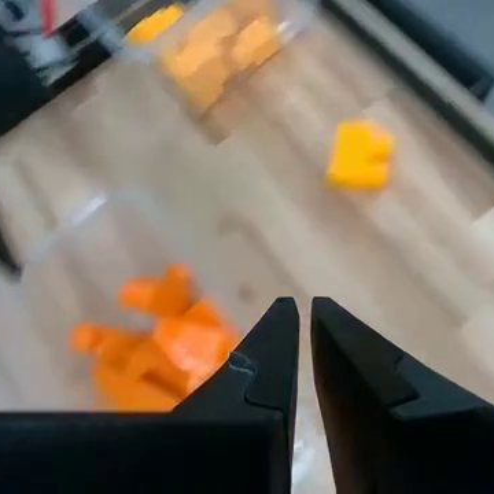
<question>Give me the depth of the single yellow block.
1) 18 in
2) 8 in</question>
<answer>1)</answer>
<question>The single yellow block less wide than 1 in?
1) Yes
2) No</question>
<answer>2)</answer>
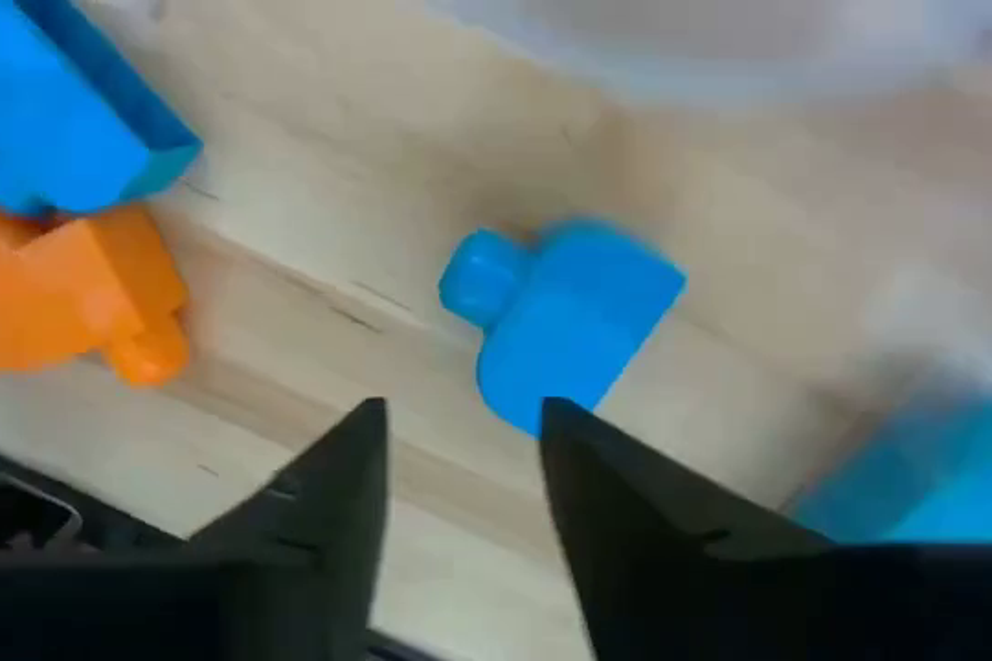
<question>Give me the depth of the loose blue block.
1) 1 in
2) 7 in
3) 4 in
4) 2 in</question>
<answer>2)</answer>
<question>The loose blue block less wide than 3.9 in?
1) Yes
2) No</question>
<answer>1)</answer>
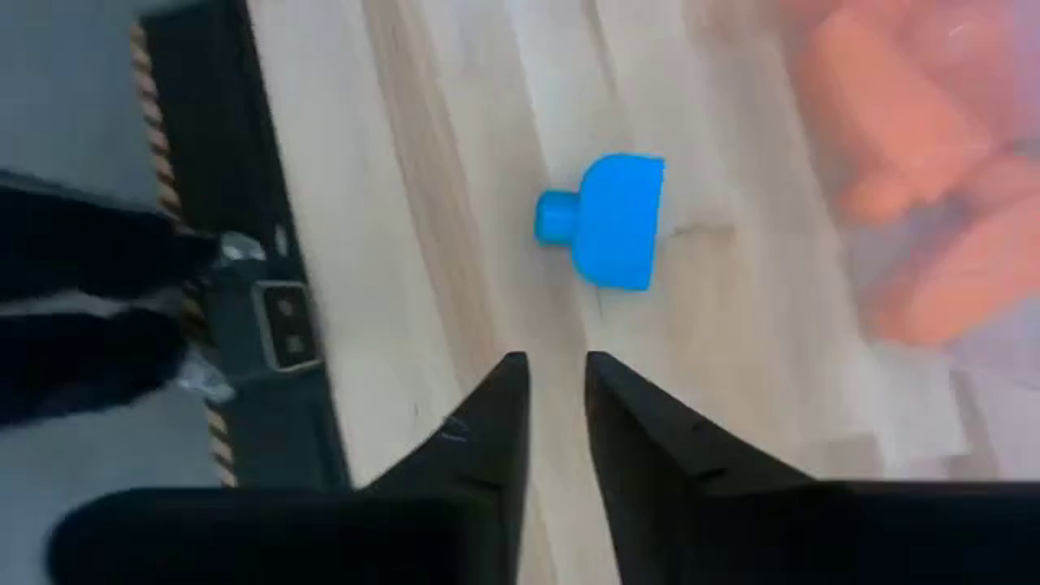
<question>Give me the depth of the lone blue block.
1) 10 in
2) 7 in</question>
<answer>1)</answer>
<question>The lone blue block less wide than 4 in?
1) No
2) Yes</question>
<answer>2)</answer>
